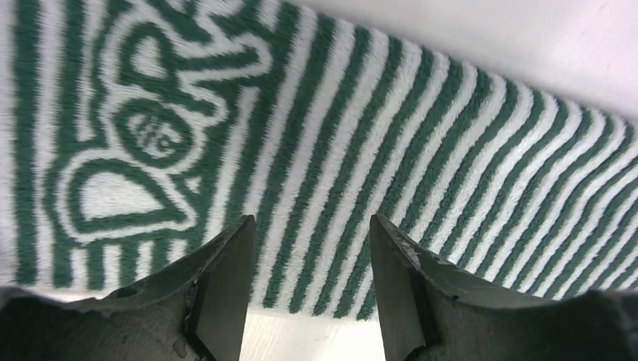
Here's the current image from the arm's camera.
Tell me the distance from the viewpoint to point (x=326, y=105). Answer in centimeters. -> 17.9cm
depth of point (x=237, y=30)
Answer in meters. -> 0.157m
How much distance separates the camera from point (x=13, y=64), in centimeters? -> 15.1cm
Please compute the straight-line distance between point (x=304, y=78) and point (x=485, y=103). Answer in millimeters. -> 97mm
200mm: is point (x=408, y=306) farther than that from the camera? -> No
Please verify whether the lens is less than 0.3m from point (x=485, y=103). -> Yes
